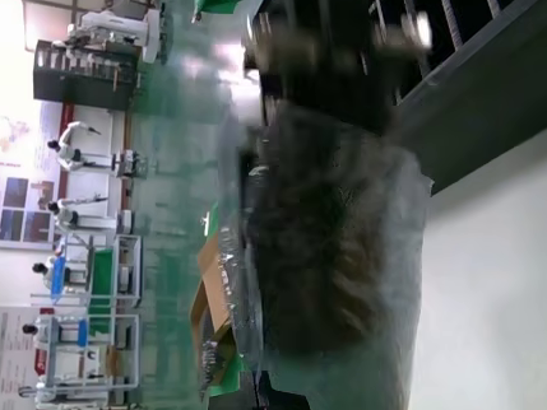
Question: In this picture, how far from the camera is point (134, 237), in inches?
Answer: In this image, the depth of point (134, 237) is roughly 270 inches.

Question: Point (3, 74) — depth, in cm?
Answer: The range from the camera to point (3, 74) is 781 centimetres.

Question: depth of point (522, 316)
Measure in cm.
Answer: Point (522, 316) lies at roughly 48 centimetres from the camera.

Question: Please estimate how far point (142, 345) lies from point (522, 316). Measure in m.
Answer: A string stretched from point (142, 345) to point (522, 316) would measure 6.15 metres.

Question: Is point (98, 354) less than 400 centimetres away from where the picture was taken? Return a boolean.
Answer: False

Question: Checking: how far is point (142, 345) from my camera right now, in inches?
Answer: The distance from the camera to point (142, 345) is 240 inches.

